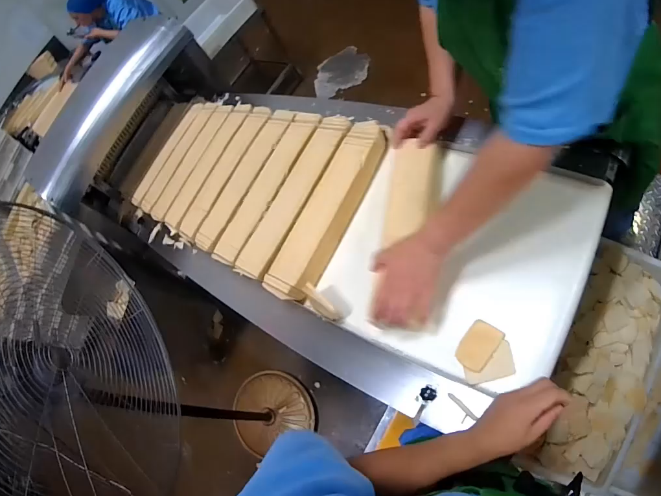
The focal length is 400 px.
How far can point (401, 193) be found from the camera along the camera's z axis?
665 mm

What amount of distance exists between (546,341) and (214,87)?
4.614 feet

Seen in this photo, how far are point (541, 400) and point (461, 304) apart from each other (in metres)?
0.240

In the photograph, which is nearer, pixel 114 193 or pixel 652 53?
pixel 652 53

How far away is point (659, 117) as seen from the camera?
47.0 centimetres

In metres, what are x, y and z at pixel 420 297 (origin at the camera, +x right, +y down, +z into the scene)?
(0.132, 0.074, 0.576)

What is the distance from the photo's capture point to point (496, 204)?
1.513 ft

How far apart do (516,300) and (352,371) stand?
0.294 m

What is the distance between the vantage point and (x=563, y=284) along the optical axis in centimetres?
54.5

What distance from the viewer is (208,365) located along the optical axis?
1.834m

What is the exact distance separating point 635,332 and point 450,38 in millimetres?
869

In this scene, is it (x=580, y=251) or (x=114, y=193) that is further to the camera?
(x=114, y=193)

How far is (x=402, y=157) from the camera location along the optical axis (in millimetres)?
702

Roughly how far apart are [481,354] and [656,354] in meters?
0.678

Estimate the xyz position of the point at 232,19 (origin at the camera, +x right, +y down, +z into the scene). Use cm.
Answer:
(-55.4, -116.6, 178.7)

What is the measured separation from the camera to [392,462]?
0.391m

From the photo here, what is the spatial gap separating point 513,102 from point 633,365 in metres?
0.856

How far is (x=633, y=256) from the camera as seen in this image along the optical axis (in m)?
0.861

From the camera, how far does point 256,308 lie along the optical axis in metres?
0.792

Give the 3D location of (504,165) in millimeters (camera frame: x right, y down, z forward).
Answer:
(202, -97, 427)
